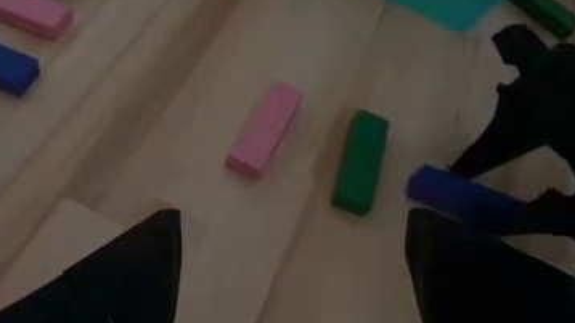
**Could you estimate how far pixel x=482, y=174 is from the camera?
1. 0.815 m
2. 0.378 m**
2. 0.378 m

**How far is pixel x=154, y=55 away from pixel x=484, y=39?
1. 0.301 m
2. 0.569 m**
1. 0.301 m

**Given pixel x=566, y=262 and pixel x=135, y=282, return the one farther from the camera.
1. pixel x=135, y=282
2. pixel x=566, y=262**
2. pixel x=566, y=262

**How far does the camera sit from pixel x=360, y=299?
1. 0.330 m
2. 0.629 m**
1. 0.330 m

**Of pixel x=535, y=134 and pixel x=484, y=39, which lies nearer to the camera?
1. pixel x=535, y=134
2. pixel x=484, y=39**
1. pixel x=535, y=134

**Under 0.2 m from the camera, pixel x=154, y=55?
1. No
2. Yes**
1. No

